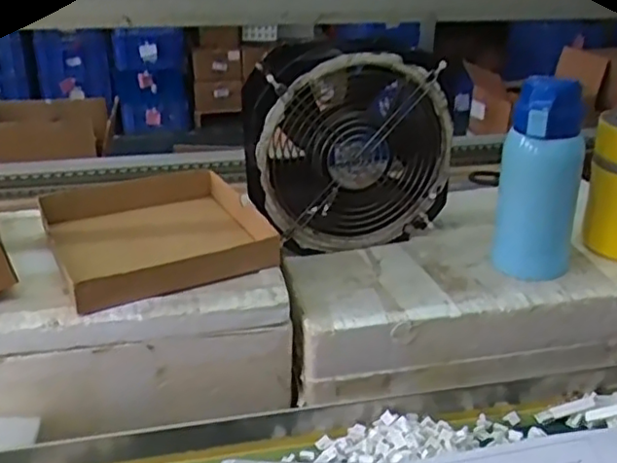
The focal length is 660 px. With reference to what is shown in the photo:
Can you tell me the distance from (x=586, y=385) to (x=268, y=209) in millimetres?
355

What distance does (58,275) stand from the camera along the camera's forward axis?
0.64 m

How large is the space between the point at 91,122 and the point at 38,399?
1436 mm

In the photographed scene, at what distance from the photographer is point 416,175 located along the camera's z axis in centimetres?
73.1

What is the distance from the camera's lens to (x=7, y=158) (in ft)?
6.08

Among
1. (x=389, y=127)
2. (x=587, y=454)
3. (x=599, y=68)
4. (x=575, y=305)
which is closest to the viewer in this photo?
(x=587, y=454)

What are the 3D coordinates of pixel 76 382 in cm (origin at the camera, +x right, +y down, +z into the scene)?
(-21.2, 13.8, 59.7)

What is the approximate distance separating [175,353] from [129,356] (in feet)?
0.14

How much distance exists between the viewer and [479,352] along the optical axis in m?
0.65

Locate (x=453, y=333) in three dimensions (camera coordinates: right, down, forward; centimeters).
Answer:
(14.3, 10.0, 64.5)

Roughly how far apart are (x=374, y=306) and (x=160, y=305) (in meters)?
0.20

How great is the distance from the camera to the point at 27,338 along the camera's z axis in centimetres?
57.0

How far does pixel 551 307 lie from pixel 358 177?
238 millimetres

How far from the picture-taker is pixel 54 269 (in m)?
0.64

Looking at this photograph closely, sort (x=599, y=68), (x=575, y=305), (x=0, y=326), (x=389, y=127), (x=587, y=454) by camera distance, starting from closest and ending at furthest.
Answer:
(x=587, y=454) < (x=0, y=326) < (x=575, y=305) < (x=389, y=127) < (x=599, y=68)

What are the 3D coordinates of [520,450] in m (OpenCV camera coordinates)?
(0.143, 0.148, 0.443)

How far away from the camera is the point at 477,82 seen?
2.05 metres

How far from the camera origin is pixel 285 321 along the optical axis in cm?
62.6

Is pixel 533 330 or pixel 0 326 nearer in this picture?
pixel 0 326

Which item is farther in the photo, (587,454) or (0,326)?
(0,326)

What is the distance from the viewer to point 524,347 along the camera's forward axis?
2.168 feet

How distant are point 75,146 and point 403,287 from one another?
144.4cm

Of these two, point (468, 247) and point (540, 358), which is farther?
point (468, 247)
